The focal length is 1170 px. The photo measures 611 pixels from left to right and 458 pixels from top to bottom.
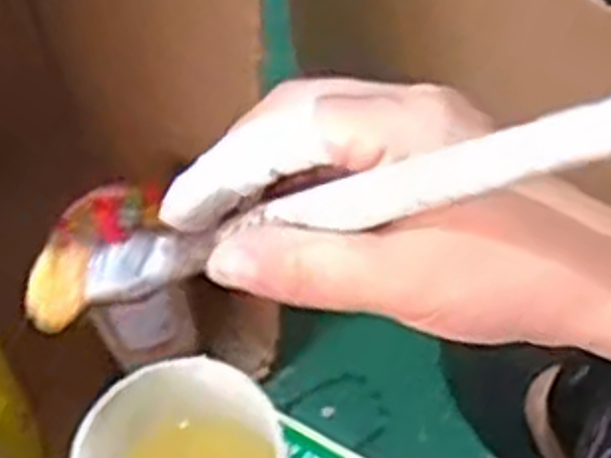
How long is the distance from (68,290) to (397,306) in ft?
0.429

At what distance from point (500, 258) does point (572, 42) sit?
16.45 inches

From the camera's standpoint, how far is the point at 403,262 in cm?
33.0

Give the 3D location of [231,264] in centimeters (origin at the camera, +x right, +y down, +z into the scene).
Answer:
(-2.2, 1.0, 34.7)

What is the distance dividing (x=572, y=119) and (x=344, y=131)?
0.247ft

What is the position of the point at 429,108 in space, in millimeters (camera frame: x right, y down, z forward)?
(36, -35, 336)

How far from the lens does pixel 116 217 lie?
0.769 meters

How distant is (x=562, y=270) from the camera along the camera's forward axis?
32.9 cm

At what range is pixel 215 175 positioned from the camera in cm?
35.4

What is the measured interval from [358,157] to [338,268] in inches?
1.33

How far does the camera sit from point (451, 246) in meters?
0.328

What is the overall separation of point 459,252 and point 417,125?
39mm

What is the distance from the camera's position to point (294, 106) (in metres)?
0.352

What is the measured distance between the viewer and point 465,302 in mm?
334

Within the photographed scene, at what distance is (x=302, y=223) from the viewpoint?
34.3 centimetres

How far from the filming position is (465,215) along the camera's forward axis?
0.327 m

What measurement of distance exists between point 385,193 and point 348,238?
0.057 feet

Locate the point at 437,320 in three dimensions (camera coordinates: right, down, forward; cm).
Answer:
(3.8, 2.6, 33.9)
